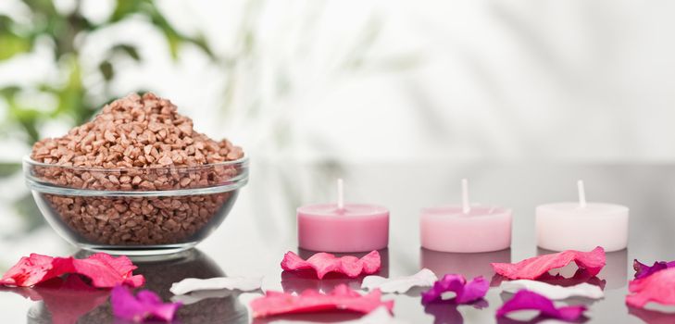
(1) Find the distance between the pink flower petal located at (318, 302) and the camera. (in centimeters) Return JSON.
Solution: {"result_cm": 53.1}
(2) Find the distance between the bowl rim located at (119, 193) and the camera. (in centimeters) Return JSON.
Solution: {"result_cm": 60.2}
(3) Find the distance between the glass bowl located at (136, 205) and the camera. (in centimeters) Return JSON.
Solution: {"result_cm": 60.7}
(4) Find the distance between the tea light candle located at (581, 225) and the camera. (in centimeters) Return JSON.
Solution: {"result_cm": 64.2}
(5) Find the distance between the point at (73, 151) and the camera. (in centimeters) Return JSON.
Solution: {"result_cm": 61.8}
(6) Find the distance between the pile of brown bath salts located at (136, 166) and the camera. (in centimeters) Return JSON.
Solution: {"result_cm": 60.8}
